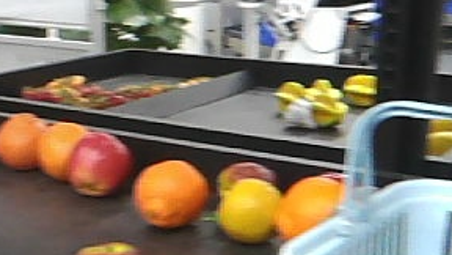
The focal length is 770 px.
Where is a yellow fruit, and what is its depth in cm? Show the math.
Pixel: (245, 214)
Edge pixels: (242, 241), (253, 179)
Apparent size = sqrt((253 - 242)**2 + (241 - 179)**2) = 63 px
Physical size ~ 7.8 cm
Distance = focal length * physical size / apparent size = 770 * 7.8 / 63 = 95.3 cm
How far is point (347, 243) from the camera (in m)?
0.615
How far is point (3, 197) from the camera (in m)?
1.172
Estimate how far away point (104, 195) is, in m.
1.176
